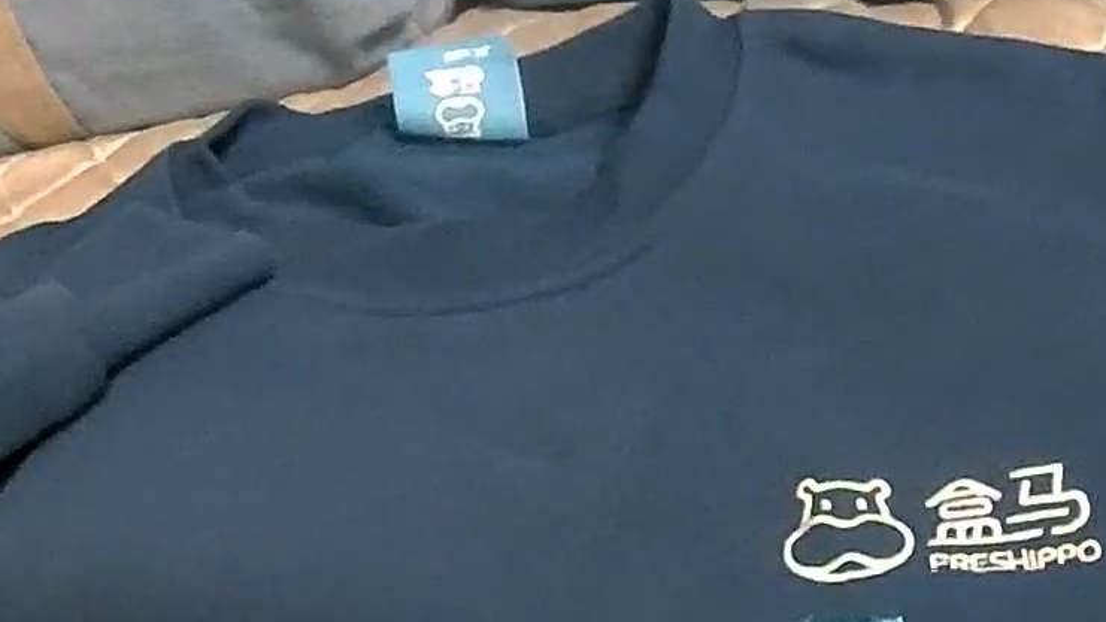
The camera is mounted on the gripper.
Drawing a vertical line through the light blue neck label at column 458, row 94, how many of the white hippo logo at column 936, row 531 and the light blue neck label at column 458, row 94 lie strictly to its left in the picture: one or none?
None
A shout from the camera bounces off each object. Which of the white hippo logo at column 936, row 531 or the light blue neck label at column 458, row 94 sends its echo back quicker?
The white hippo logo
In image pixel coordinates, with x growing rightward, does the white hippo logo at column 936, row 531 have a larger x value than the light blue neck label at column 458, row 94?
Yes
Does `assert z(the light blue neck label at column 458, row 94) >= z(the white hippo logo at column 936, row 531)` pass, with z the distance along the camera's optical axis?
Yes
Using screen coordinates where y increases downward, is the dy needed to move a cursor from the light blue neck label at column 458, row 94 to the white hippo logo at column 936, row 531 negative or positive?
Positive
